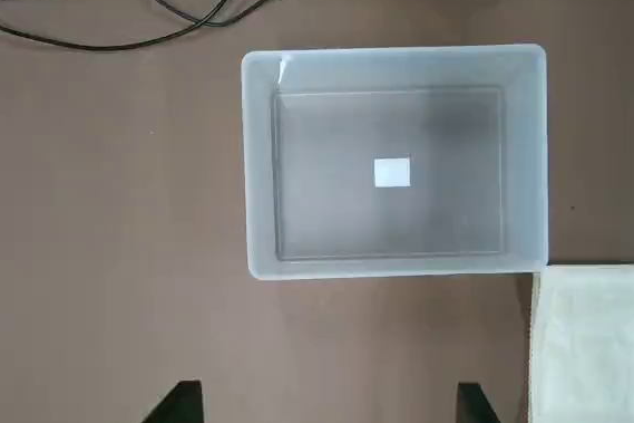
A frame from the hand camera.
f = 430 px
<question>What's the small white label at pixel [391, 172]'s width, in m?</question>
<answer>0.045m</answer>
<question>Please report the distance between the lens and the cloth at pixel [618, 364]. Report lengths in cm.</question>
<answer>56.3cm</answer>
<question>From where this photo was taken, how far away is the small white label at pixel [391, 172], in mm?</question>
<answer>562mm</answer>
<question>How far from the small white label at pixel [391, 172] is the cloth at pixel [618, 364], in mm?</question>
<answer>390mm</answer>
